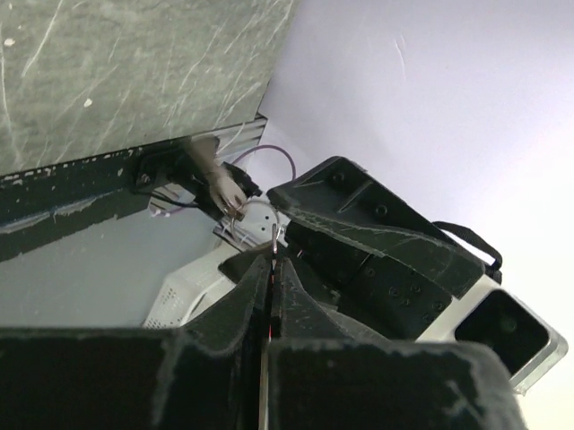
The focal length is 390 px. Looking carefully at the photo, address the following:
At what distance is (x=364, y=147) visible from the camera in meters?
0.807

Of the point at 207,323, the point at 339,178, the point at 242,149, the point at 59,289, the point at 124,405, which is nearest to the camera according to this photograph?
the point at 124,405

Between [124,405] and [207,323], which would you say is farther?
[207,323]

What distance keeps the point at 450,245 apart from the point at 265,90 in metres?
0.670

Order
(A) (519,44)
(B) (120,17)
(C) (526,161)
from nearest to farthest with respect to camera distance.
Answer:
(B) (120,17) < (A) (519,44) < (C) (526,161)

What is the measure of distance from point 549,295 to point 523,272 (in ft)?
0.222

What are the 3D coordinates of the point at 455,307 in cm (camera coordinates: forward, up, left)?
(21.4, -5.2, -9.4)

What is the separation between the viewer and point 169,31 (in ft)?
1.566

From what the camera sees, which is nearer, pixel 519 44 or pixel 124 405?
pixel 124 405

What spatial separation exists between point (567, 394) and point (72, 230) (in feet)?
3.320

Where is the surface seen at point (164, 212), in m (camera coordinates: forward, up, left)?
(0.706, 0.004, 0.222)

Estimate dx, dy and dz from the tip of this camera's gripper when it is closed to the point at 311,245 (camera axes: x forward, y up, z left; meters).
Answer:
(0.085, 0.000, -0.019)

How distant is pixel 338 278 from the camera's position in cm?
23.0

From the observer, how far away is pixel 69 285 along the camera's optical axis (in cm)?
58.7

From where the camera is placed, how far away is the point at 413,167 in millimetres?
778

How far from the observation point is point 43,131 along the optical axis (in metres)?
0.402

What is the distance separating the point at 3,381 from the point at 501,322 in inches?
9.16

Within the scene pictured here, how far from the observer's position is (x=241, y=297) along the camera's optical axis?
0.325ft

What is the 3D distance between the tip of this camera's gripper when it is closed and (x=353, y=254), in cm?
9.0

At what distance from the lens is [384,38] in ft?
2.383

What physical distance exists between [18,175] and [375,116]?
61.1 centimetres

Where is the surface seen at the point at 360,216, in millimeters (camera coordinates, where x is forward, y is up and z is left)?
(198, -1, -37)

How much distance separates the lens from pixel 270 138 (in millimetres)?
894

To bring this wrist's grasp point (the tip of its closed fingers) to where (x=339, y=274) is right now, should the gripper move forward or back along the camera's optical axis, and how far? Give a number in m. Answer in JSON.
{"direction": "forward", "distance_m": 0.081}

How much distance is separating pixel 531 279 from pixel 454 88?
409mm

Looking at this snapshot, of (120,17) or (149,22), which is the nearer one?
(120,17)

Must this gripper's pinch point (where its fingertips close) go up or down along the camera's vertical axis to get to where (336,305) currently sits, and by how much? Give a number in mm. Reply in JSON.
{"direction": "down", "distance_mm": 32}
